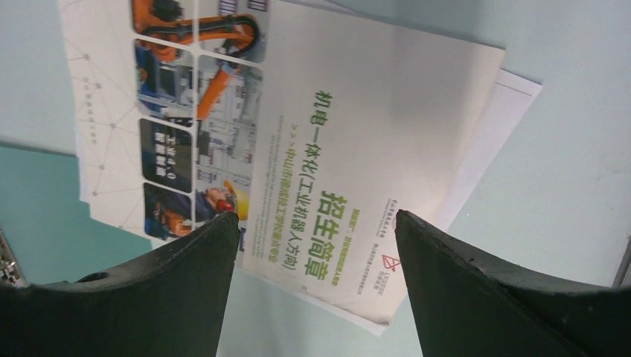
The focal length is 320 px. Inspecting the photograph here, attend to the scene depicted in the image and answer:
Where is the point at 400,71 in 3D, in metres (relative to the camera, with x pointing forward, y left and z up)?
(0.185, -0.048, 0.063)

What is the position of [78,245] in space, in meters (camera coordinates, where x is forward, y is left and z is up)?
(0.342, 0.259, -0.071)

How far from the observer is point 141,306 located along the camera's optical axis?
2.66 inches

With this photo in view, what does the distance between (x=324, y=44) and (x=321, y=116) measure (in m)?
0.043

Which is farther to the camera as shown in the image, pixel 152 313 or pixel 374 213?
pixel 374 213

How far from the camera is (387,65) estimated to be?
0.186 metres

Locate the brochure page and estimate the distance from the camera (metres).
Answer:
(335,149), 0.216 metres

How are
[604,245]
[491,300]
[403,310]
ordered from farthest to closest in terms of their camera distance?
[403,310] > [604,245] > [491,300]

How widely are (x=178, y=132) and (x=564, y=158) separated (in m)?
0.258

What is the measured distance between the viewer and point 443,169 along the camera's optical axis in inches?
7.97

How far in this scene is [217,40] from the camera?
20.7cm

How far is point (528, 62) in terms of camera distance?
16.7cm

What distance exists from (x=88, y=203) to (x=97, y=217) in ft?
0.053

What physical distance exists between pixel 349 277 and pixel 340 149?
0.108 m

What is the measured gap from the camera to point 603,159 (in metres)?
0.176

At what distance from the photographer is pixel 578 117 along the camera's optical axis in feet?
0.562

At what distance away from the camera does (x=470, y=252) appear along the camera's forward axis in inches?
3.71

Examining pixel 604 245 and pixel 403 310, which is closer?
pixel 604 245
